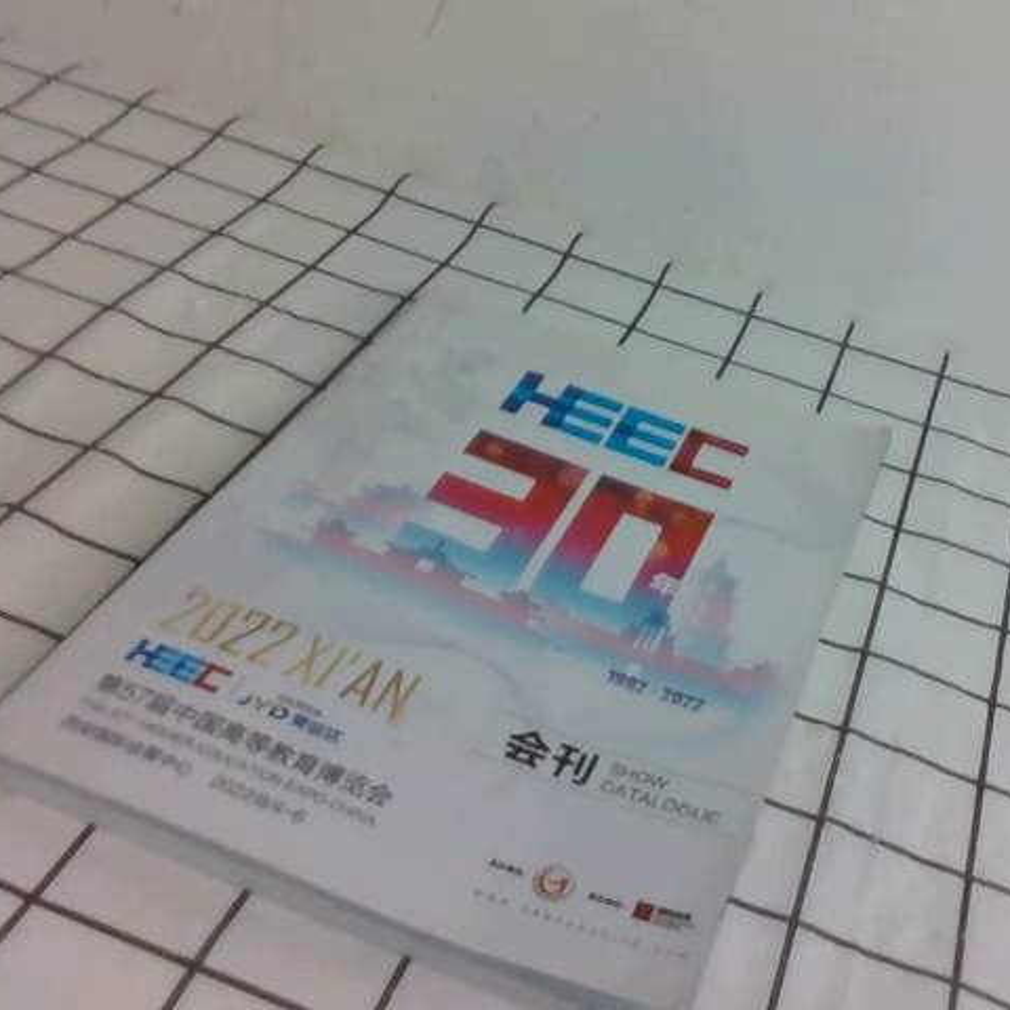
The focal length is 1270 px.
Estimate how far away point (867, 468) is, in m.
0.549
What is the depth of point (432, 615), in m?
0.427
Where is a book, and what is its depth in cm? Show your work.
Location: (480, 632)
Edge pixels: (180, 530), (784, 739)
Apparent size = √((784 - 180)² + (739 - 530)²) = 639 px
Real size ≈ 21.6 cm
Distance from the camera = focal length × real size / apparent size = 1270 × 21.6 / 639 = 42.9 cm
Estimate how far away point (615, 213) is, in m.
0.649
